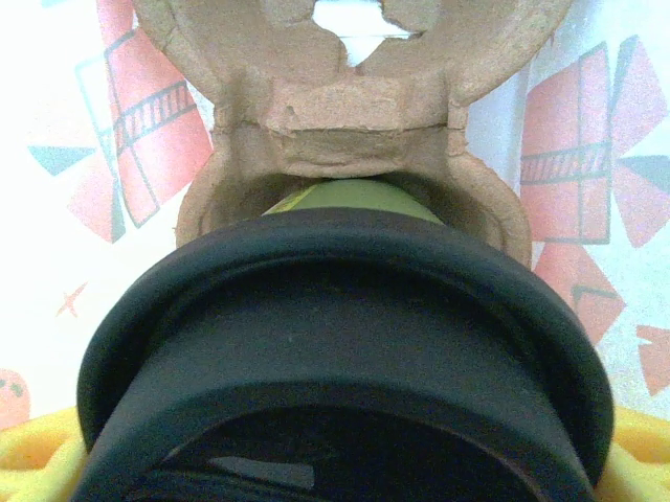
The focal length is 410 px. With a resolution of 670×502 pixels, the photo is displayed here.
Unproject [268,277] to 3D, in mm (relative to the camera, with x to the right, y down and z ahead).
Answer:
(-9, 4, 63)

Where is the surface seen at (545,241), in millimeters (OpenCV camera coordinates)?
(82, -4, 156)

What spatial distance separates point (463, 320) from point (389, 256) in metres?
0.01

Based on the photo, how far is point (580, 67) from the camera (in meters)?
0.13

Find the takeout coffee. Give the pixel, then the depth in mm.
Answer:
(345, 324), 54 mm

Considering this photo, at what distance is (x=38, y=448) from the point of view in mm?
74

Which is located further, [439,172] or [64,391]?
[64,391]

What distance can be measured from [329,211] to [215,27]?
0.277 feet

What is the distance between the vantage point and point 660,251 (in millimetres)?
153

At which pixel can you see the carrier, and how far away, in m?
[335,126], 0.110 m

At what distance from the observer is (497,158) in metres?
0.15

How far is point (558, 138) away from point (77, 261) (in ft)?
0.65

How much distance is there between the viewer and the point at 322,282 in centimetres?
6.0

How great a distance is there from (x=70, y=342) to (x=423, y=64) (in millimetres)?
200

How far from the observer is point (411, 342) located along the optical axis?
53 mm

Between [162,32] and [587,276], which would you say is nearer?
[162,32]

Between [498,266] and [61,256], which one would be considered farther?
[61,256]

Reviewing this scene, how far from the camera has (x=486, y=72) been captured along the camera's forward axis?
0.350 feet

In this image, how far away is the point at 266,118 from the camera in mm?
112
